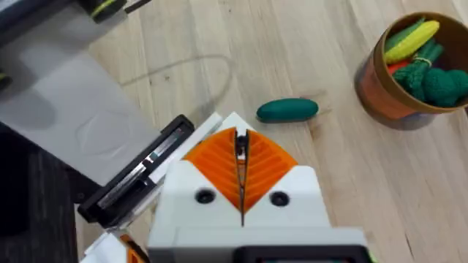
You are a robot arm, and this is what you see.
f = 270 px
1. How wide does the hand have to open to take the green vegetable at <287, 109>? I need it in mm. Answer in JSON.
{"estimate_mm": 36}
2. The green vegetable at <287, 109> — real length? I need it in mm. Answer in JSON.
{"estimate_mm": 92}
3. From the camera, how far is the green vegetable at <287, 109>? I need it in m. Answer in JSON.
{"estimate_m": 0.394}
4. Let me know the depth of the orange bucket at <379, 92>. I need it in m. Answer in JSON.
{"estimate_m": 0.370}
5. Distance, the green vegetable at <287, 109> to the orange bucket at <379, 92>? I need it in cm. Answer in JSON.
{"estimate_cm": 12.8}
